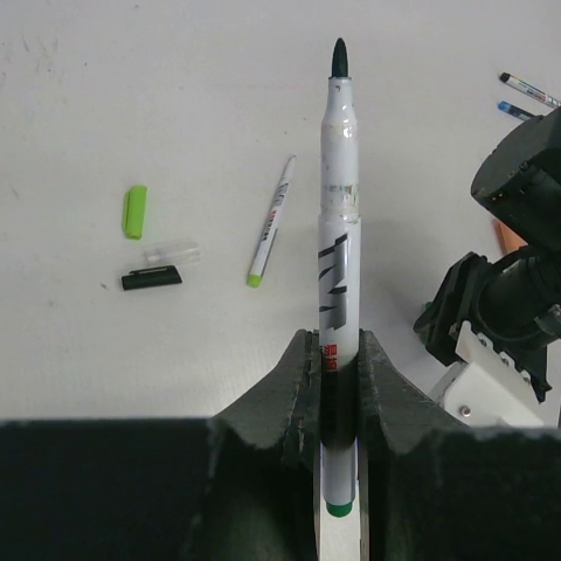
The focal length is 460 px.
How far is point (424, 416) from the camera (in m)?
0.079
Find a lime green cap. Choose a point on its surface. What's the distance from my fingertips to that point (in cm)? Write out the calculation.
Where the fingertips would meet: at (342, 340), depth ≈ 14.9 cm
Lime green cap: at (134, 203), depth ≈ 34.8 cm
Ahead = object depth - fingertip depth = 34.8 - 14.9 = 19.9 cm
Right of the fingertips ≈ -15.8 cm
Down from the fingertips ≈ -8.0 cm
Straight-line distance = √(ahead² + right² + down²) = √(19.9² + (-15.8)² + (-8.0)²) = 26.6 cm
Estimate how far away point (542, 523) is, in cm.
2.9
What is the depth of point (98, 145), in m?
0.357
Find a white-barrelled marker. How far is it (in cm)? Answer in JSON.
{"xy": [339, 230], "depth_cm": 10.0}
